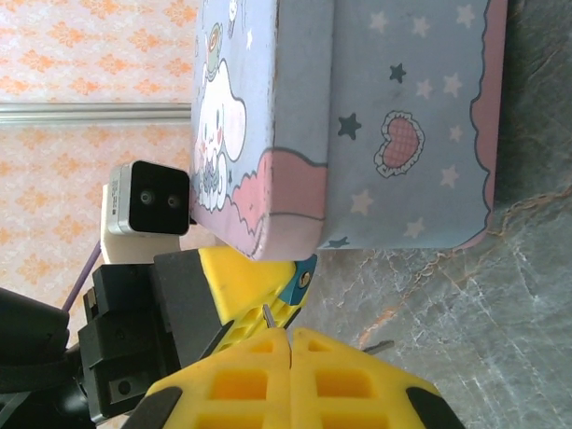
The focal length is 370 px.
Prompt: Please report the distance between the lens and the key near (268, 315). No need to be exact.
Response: 0.16 m

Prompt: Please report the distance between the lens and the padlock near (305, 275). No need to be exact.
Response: 0.16 m

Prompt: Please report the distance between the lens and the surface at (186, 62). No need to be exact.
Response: 0.74 m

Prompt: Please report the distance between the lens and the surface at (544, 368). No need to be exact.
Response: 0.12 m

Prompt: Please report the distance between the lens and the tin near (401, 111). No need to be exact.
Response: 0.10 m

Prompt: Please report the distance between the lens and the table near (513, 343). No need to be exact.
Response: 0.13 m

